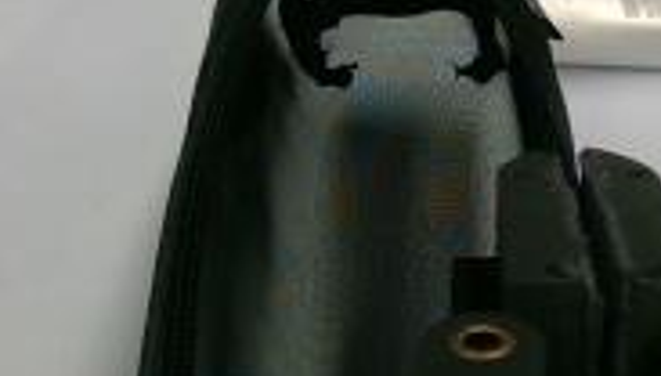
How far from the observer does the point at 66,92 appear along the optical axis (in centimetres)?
24.8

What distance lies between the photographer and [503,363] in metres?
0.07

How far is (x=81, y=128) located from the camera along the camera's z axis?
240mm

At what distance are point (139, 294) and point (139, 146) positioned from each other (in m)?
0.05

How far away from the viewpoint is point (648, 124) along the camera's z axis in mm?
228

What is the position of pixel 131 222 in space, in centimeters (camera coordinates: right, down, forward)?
(-5.0, 0.9, 22.0)

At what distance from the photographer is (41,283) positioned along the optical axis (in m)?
0.21

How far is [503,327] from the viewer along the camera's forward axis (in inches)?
2.86

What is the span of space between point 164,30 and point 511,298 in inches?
8.06

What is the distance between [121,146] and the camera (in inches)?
9.27

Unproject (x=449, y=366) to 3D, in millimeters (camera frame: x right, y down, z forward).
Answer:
(11, 16, 68)

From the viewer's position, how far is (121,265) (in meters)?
0.21

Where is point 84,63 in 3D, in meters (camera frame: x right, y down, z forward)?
(-0.071, -0.038, 0.255)

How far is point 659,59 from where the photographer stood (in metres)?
0.23
